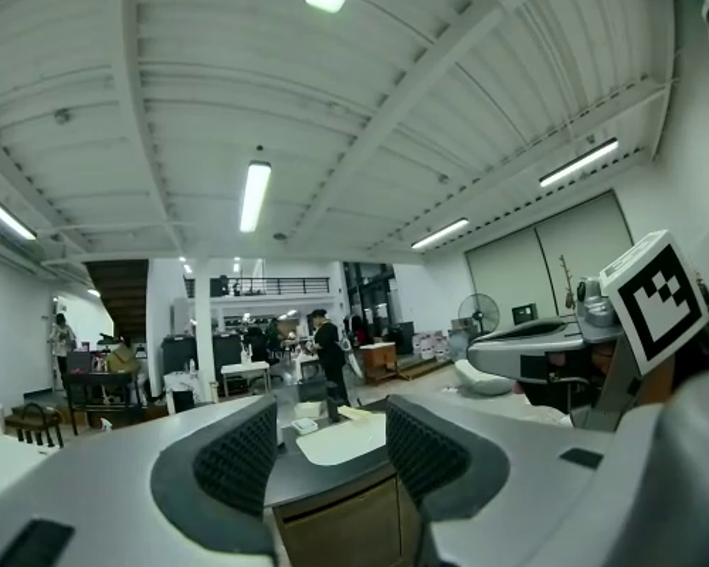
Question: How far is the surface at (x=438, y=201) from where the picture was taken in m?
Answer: 3.23

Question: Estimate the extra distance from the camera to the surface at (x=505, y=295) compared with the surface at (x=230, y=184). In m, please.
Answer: 2.28

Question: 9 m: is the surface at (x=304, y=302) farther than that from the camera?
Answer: no

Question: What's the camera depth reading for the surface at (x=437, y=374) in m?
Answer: 3.87

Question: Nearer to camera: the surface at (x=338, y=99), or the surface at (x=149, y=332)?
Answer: surface at (x=338, y=99)

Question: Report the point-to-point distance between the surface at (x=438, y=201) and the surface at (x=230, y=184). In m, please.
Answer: 2.96

